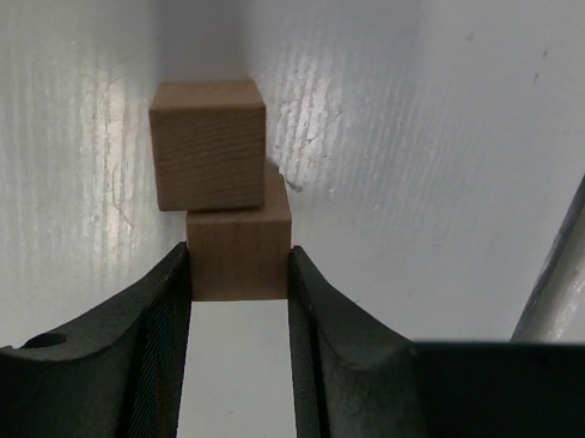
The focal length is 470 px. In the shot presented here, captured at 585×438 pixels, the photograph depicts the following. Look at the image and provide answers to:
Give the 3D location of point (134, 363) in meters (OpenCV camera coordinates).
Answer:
(-0.026, 0.024, 0.077)

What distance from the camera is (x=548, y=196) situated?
18.2 centimetres

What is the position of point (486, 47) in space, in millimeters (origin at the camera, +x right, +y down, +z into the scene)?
(62, -55, 150)

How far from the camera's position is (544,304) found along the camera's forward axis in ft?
0.680

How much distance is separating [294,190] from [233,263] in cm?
4.0

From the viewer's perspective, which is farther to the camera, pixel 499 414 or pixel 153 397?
pixel 153 397

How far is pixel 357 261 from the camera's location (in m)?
0.182

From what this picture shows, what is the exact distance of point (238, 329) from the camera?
0.188 metres

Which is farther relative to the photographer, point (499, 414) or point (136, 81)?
point (136, 81)

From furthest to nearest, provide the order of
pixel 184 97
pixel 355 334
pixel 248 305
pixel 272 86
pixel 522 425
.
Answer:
pixel 248 305
pixel 272 86
pixel 184 97
pixel 355 334
pixel 522 425

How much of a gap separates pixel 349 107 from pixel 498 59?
5.0 centimetres

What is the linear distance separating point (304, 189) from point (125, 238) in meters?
0.065

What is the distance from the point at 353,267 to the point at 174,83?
95 millimetres

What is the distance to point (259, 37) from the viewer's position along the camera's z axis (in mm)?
137

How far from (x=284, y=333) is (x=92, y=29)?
13.2cm

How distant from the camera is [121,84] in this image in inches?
5.35

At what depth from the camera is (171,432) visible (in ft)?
0.364

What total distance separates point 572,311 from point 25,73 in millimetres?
226

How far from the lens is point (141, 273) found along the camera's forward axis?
0.554 ft

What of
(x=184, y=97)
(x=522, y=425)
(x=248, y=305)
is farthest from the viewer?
(x=248, y=305)

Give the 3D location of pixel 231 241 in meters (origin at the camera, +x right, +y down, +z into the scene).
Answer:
(-0.017, 0.006, 0.132)

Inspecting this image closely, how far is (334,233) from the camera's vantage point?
0.174 metres

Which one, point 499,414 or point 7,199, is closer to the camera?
point 499,414
